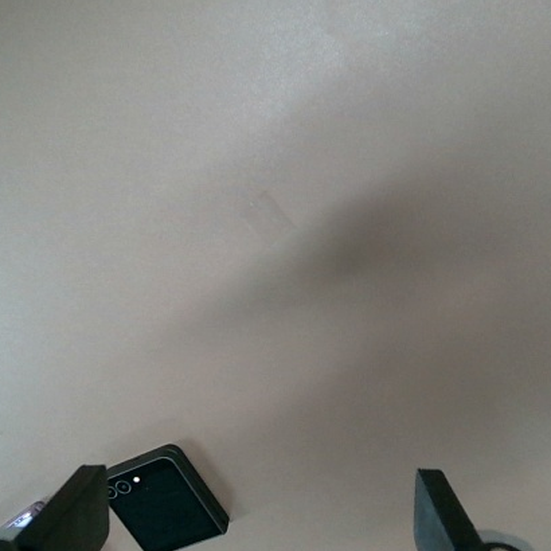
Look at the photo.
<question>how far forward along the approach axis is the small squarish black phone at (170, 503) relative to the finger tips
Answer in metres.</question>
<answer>0.220</answer>
